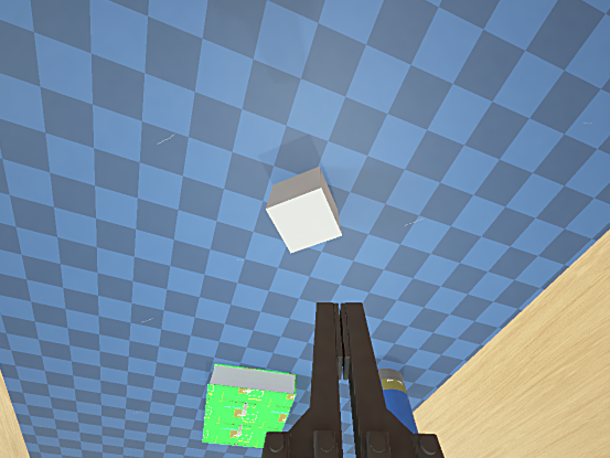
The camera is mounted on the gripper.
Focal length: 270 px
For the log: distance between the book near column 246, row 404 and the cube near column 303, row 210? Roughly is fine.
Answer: About 35cm, straight-line.
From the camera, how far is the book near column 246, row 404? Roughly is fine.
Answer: Estimated at 42cm.
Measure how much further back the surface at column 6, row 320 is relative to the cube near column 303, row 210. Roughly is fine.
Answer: By about 15cm.
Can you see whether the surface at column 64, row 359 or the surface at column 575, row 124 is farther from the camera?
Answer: the surface at column 64, row 359
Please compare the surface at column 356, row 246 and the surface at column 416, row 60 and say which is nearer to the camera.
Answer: the surface at column 416, row 60
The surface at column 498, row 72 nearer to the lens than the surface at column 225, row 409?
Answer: Yes.
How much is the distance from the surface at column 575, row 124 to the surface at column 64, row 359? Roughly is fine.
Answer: ~67cm
